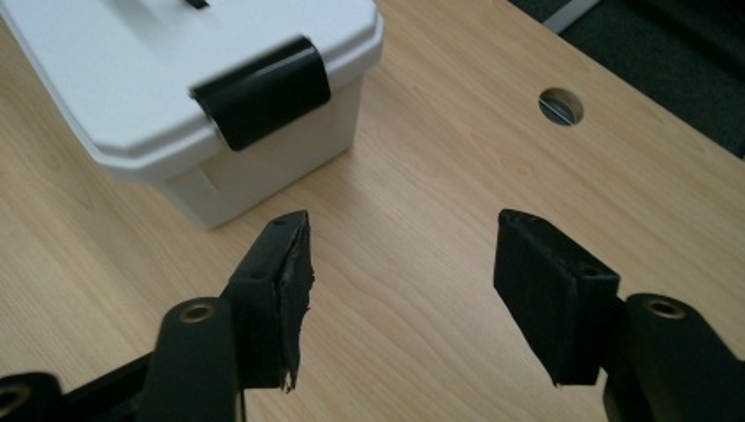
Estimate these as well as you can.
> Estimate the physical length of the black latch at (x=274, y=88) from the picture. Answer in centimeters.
I'd say 6.5 centimeters.
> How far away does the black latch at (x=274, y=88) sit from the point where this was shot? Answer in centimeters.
Depth: 20.1 centimeters.
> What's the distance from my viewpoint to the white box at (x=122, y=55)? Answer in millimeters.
It's roughly 195 millimeters from the lens.
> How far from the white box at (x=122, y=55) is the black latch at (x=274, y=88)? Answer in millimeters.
approx 79 millimeters
